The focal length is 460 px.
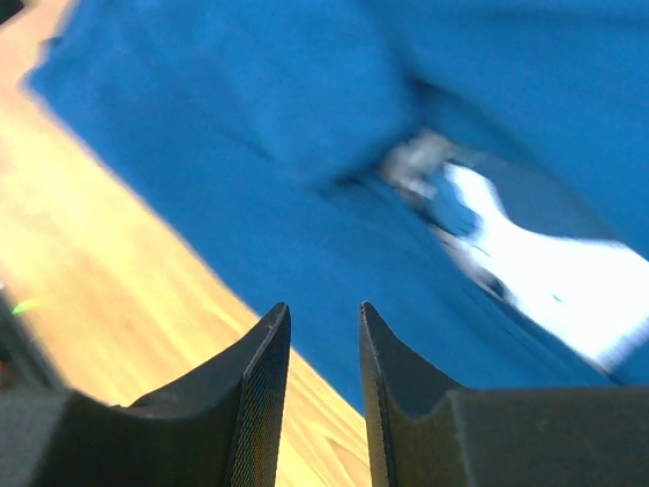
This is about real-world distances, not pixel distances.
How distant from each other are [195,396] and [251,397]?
0.47 inches

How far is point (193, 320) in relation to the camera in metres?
0.283

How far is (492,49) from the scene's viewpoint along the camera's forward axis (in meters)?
0.164

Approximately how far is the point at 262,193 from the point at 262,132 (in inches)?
1.21

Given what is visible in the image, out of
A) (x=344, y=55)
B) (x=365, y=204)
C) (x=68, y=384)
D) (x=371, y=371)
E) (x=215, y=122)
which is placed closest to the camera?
(x=371, y=371)

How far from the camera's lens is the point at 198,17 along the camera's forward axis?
22.4cm

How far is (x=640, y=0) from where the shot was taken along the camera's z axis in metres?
0.140

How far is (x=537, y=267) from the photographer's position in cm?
16.9

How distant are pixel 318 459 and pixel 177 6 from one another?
249mm

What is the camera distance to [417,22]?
0.179 m

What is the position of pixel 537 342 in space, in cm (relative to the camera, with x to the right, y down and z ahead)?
(8.4, 3.9, 17.3)

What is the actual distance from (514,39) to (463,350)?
0.122 metres

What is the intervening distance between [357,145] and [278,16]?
0.228ft

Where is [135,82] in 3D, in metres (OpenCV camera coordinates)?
(-0.102, -0.087, 0.249)

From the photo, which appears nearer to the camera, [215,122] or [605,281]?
[605,281]

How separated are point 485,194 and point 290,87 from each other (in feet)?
0.304

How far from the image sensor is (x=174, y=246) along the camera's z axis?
0.282 m

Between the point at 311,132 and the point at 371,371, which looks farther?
the point at 311,132

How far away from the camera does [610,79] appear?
146 mm

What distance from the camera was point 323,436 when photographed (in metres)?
0.242

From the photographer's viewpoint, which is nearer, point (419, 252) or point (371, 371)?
point (371, 371)

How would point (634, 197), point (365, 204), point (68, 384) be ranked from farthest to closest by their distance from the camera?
point (68, 384) → point (365, 204) → point (634, 197)

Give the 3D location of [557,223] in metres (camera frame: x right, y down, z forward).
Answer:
(0.086, -0.007, 0.164)
